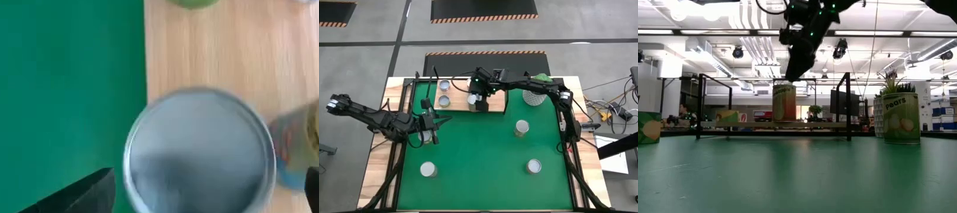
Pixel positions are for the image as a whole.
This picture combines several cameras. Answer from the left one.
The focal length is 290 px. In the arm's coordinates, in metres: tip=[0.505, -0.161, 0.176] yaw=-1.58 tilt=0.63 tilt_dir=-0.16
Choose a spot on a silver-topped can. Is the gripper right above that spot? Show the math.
Silver-topped can: pixel (199, 161)
Going straight down, the gripper lands at: (206, 188)
Offset right in the image ≈ -0.003 m
Offset up in the image ≈ 0.012 m
Image right, in the arm's axes = (cos(yaw), sin(yaw)) = (cos(-1.58), sin(-1.58)) = (-0.009, -1.000)
Image up, in the arm's axes = (-sin(yaw), cos(yaw)) = (1.000, -0.009)
Move = offset right × image right + offset up × image up = -0.003 × (-0.009, -1.000) + 0.012 × (1.000, -0.009) = (0.012, 0.003) m
New position = tip + move = (0.505, -0.161) + (0.012, 0.003) = (0.517, -0.158) m
Distance to move = √(0.012² + 0.003²) = 0.012 m
Lined up (within 0.02 m)? 0.012 < 0.02, so yes
